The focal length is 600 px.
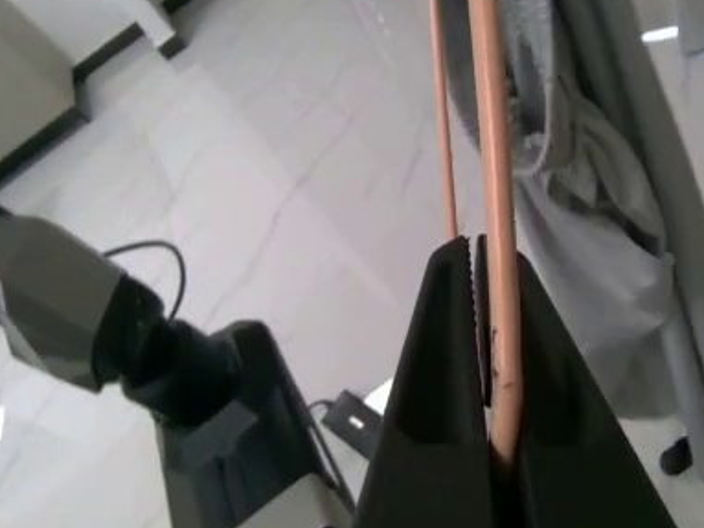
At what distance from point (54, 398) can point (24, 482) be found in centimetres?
29.9

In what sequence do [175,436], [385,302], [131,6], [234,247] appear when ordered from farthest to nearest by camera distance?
[131,6] > [234,247] > [385,302] > [175,436]

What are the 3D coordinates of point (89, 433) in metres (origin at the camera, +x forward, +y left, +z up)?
(1.946, 0.812, -0.530)

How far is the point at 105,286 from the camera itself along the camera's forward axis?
1.646ft

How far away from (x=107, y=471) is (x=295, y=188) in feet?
3.601

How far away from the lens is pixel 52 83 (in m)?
3.682

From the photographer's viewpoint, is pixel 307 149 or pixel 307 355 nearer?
pixel 307 355

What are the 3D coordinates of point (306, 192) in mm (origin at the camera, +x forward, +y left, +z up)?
(2169, 156, 256)

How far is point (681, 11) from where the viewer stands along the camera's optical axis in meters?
1.459

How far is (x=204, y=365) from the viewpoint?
56.5 cm

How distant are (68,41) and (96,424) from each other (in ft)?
10.479

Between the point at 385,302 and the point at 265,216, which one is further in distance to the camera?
the point at 265,216

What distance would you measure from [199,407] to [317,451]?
4.90 inches

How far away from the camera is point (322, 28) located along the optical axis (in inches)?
116.60

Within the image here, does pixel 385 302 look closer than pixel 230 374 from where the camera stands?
No

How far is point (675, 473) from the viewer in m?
0.986

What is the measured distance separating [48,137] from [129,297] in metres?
3.815

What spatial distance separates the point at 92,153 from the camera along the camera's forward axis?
356.5 cm

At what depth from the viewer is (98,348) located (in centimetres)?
49.3

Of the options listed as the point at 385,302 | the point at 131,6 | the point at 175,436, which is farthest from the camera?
the point at 131,6

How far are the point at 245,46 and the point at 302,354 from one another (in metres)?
2.239

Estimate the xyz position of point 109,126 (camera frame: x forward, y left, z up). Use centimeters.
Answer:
(369.5, 141.2, 81.1)

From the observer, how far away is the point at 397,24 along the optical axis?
2567 millimetres
